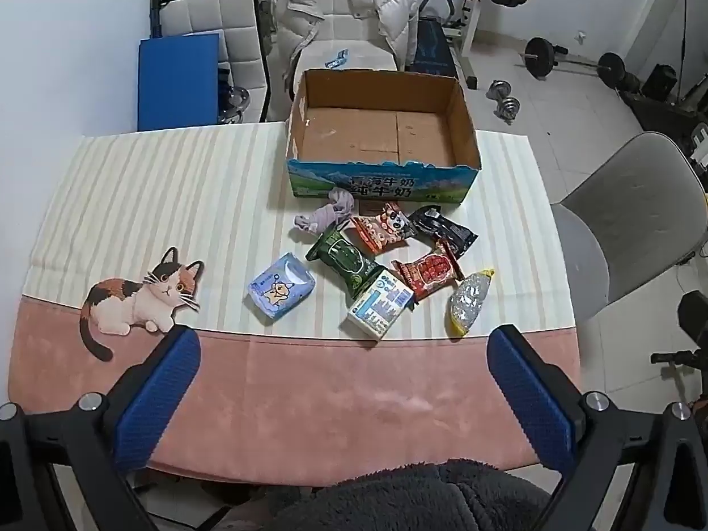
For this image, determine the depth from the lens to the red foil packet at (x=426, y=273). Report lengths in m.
0.566 meters
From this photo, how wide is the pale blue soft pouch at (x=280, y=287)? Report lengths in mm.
99 millimeters
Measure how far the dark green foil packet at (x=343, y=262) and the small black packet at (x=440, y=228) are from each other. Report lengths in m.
0.179 meters
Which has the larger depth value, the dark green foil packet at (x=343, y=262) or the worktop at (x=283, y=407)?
the dark green foil packet
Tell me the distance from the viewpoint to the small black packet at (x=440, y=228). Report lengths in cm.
59.2 centimeters
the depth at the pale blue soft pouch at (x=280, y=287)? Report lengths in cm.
53.8 centimeters
